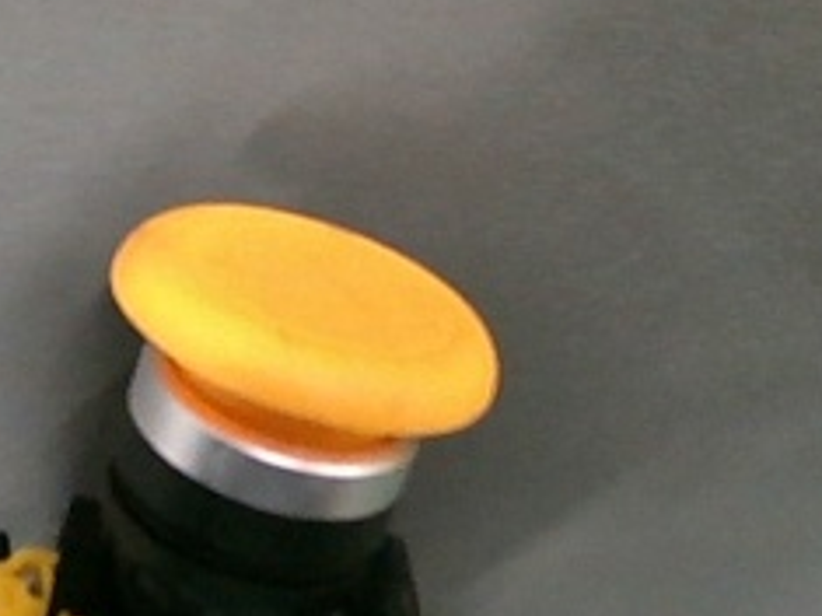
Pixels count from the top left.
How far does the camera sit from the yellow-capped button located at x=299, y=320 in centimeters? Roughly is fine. approx. 13 cm
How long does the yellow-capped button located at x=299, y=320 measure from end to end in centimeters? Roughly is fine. approx. 4 cm
